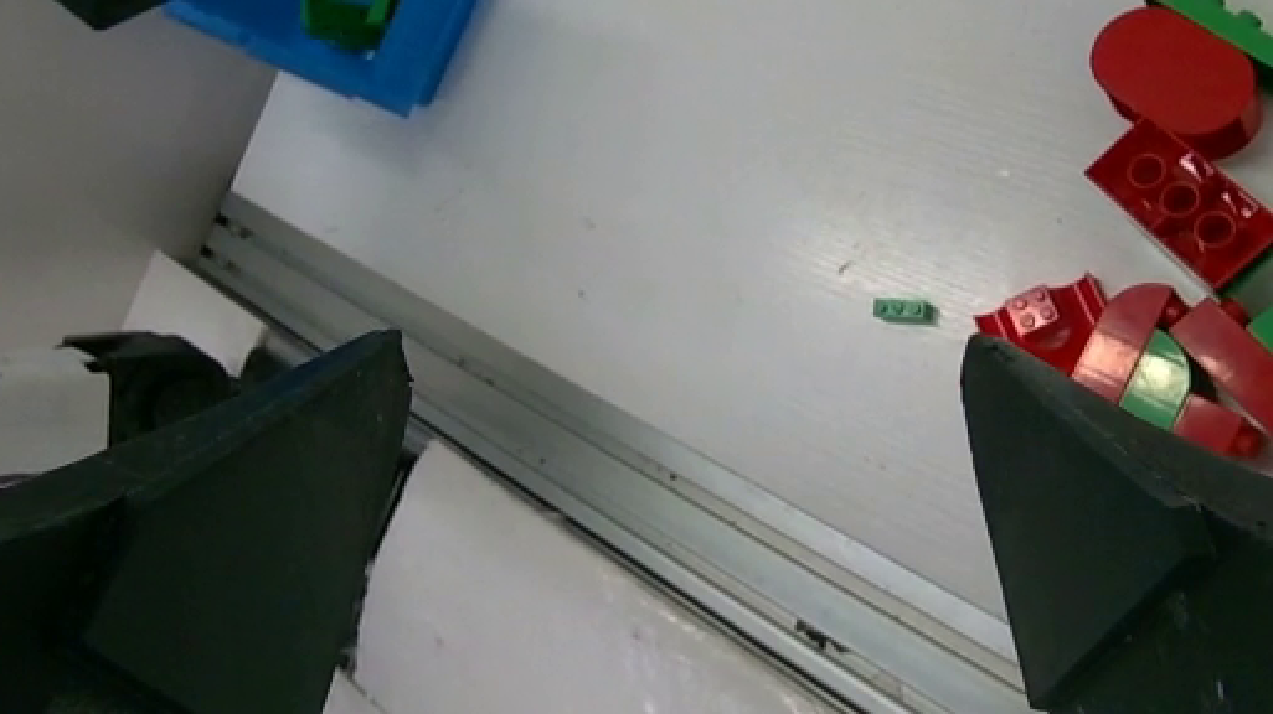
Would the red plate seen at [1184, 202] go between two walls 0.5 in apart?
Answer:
no
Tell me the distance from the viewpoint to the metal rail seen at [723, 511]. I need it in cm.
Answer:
46.4 cm
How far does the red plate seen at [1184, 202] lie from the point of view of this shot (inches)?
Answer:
13.5 in
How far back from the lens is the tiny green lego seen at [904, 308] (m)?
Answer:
0.428 m
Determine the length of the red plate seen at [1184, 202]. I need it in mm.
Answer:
66 mm
